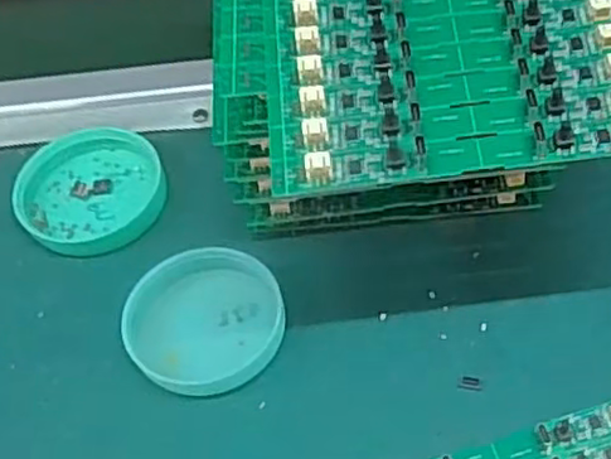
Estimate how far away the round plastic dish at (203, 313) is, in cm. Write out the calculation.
Edge pixels: (120, 322), (285, 322)
True span ≈ 6.9 cm
Span in pixels = 285 - 120 = 165 px
Focal length ≈ 790 px
Depth = focal length · true span / span in pixels = 790 · 6.9 / 165 = 33.0 cm
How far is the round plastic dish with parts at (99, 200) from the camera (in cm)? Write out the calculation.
Edge pixels: (11, 192), (168, 192)
True span ≈ 7.3 cm
Span in pixels = 168 - 11 = 157 px
Depth = focal length · true span / span in pixels = 790 · 7.3 / 157 = 36.7 cm
